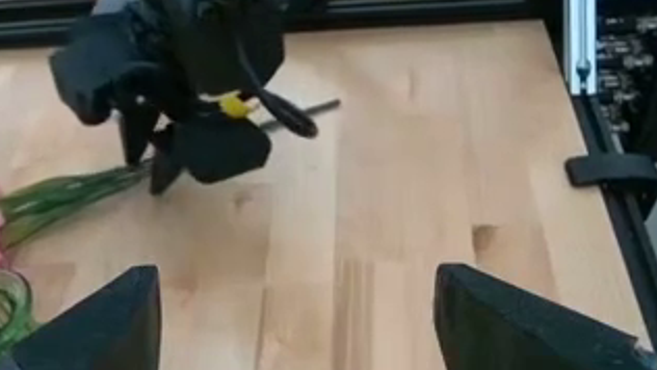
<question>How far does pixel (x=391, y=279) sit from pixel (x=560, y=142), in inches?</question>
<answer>About 7.3 inches</answer>
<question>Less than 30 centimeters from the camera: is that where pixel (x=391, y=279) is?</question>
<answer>No</answer>
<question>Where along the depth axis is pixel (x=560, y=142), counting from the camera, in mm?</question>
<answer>About 549 millimeters</answer>
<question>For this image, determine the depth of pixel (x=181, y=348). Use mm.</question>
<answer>About 431 millimeters</answer>
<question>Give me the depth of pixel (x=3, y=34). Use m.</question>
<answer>About 0.701 meters</answer>
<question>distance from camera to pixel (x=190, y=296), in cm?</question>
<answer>About 46.0 centimeters</answer>
